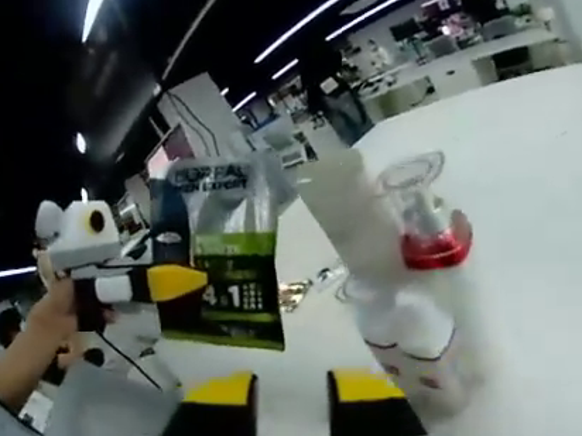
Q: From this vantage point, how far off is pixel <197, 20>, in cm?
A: around 294.6cm
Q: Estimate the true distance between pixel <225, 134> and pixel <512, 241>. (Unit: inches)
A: around 182.4in
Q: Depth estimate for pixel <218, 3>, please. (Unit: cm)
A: around 293.7cm
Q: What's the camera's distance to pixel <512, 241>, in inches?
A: around 9.9in
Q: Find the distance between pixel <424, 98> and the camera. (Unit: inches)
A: around 126.0in
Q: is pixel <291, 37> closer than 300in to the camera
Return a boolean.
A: true
